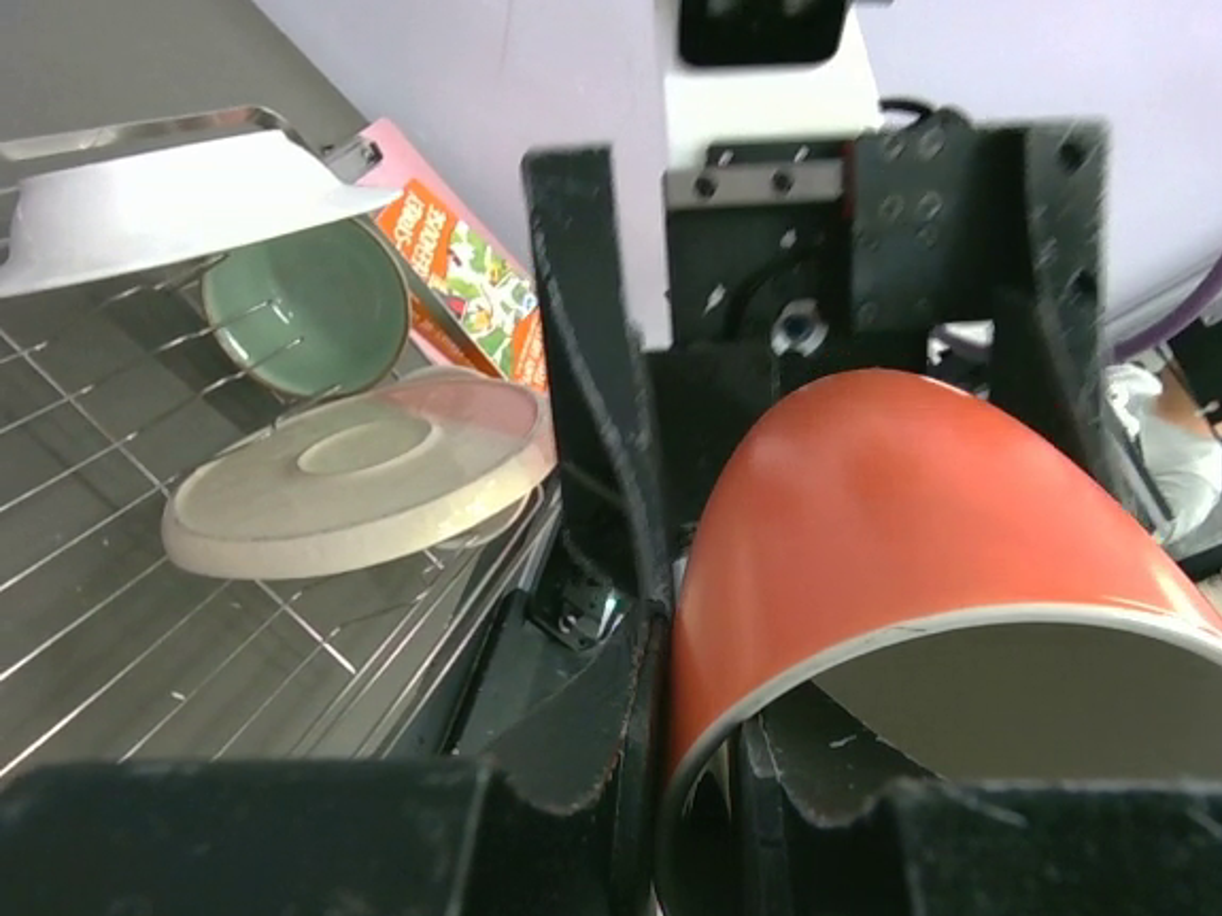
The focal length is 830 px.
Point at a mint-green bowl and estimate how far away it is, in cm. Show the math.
Pixel: (309, 309)
Edges: (219, 341), (404, 291)
Size in pixels = √((404 - 219)² + (341 - 291)²) = 192 px
Physical size ≈ 11.7 cm
Distance from the camera = focal length × physical size / size in pixels = 830 × 11.7 / 192 = 50.6 cm
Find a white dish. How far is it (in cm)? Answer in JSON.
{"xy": [96, 222], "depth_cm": 33.8}
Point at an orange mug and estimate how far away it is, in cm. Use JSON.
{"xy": [900, 553], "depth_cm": 9.1}
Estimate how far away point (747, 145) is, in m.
0.216
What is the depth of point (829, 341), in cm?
23.2
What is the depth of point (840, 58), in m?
0.214
